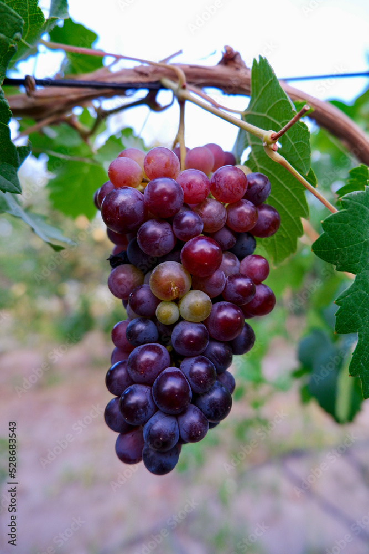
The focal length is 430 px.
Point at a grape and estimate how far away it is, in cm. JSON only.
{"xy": [171, 391], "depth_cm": 18.0}
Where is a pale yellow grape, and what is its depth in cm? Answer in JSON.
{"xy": [195, 306], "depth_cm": 19.4}
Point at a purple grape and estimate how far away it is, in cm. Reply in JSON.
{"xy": [147, 362], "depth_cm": 18.8}
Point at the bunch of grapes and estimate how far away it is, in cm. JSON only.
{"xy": [180, 292], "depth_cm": 19.6}
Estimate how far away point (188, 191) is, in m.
0.199
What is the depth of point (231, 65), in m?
0.266
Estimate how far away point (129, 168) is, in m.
0.205
